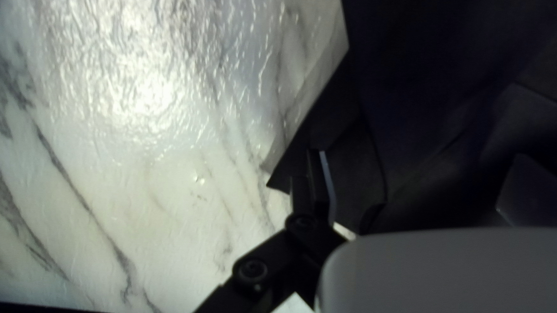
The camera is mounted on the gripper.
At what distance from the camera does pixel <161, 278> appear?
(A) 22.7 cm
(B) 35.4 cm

(A) 22.7 cm

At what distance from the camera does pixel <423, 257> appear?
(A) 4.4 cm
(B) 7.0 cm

(B) 7.0 cm

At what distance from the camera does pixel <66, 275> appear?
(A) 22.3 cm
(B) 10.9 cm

(A) 22.3 cm

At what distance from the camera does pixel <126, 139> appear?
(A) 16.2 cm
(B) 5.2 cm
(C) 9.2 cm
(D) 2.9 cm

(A) 16.2 cm

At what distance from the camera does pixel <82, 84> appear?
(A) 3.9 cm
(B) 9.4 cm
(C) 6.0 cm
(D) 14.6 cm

(D) 14.6 cm

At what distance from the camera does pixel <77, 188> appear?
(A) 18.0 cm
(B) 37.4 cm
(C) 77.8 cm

(A) 18.0 cm

